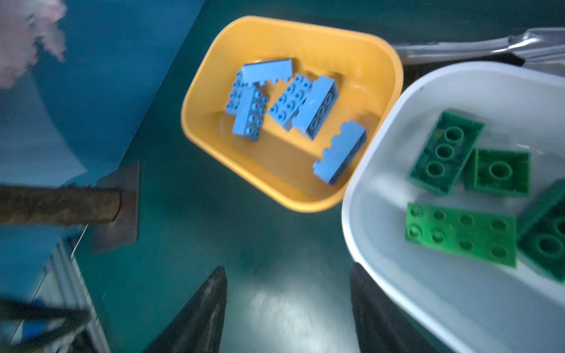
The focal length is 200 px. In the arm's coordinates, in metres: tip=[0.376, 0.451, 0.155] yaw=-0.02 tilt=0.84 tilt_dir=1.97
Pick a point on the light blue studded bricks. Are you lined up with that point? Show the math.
Light blue studded bricks: pixel (316, 107)
Where the gripper would land if lowered vertically: (332, 246)
Error right in the picture ≈ -0.002 m
Error up in the picture ≈ 0.138 m
Picture right, in the arm's axes = (cos(yaw), sin(yaw)) = (cos(-0.02), sin(-0.02)) = (1.000, -0.020)
Picture up, in the arm's axes = (-sin(yaw), cos(yaw)) = (0.020, 1.000)
Move = error right × picture right + error up × picture up = -0.002 × (1.000, -0.020) + 0.138 × (0.020, 1.000) = (0.001, 0.138) m
New position = tip + move = (0.376, 0.451) + (0.001, 0.138) = (0.377, 0.589) m
Length of the move = √(0.001² + 0.138²) = 0.138 m
Lined up (within 0.02 m)? 0.138 ≥ 0.02, so no
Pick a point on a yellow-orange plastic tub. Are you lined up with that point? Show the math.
Yellow-orange plastic tub: pixel (274, 39)
Where the gripper would land if lowered vertically: (332, 246)
Error right in the picture ≈ -0.049 m
Error up in the picture ≈ 0.235 m
Picture right, in the arm's axes = (cos(yaw), sin(yaw)) = (cos(-0.02), sin(-0.02)) = (1.000, -0.020)
Picture up, in the arm's axes = (-sin(yaw), cos(yaw)) = (0.020, 1.000)
Move = error right × picture right + error up × picture up = -0.049 × (1.000, -0.020) + 0.235 × (0.020, 1.000) = (-0.044, 0.236) m
New position = tip + move = (0.376, 0.451) + (-0.044, 0.236) = (0.332, 0.687) m
Length of the move = √((-0.044)² + 0.236²) = 0.240 m
Lined up (within 0.02 m)? 0.240 ≥ 0.02, so no
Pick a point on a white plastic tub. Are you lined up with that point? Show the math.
White plastic tub: pixel (458, 92)
Where the gripper would land if lowered vertically: (332, 246)
Error right in the picture ≈ 0.118 m
Error up in the picture ≈ 0.117 m
Picture right, in the arm's axes = (cos(yaw), sin(yaw)) = (cos(-0.02), sin(-0.02)) = (1.000, -0.020)
Picture up, in the arm's axes = (-sin(yaw), cos(yaw)) = (0.020, 1.000)
Move = error right × picture right + error up × picture up = 0.118 × (1.000, -0.020) + 0.117 × (0.020, 1.000) = (0.120, 0.115) m
New position = tip + move = (0.376, 0.451) + (0.120, 0.115) = (0.496, 0.566) m
Length of the move = √(0.120² + 0.115²) = 0.166 m
Lined up (within 0.02 m)? 0.166 ≥ 0.02, so no
